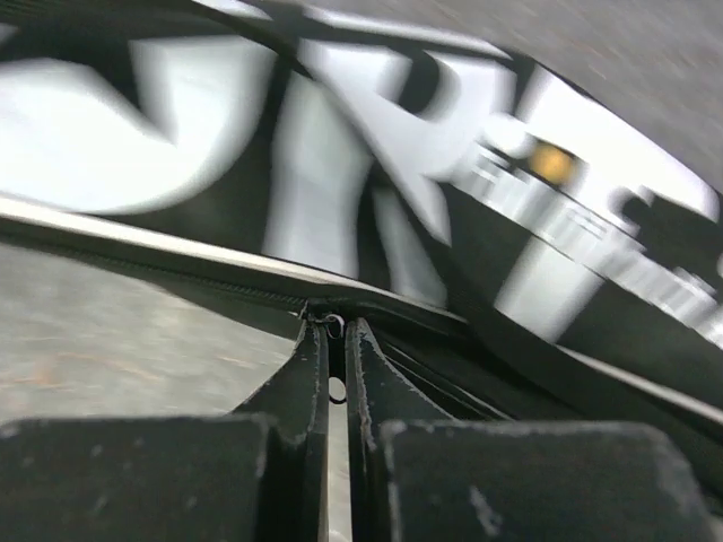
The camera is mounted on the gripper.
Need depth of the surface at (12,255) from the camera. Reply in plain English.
26.9 cm from the camera.
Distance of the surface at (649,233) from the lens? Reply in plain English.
The surface at (649,233) sits about 19.7 cm away.
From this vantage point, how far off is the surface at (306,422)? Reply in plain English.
7.4 cm from the camera.
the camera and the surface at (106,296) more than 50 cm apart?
no
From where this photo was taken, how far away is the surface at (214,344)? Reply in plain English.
That's 26.8 cm.
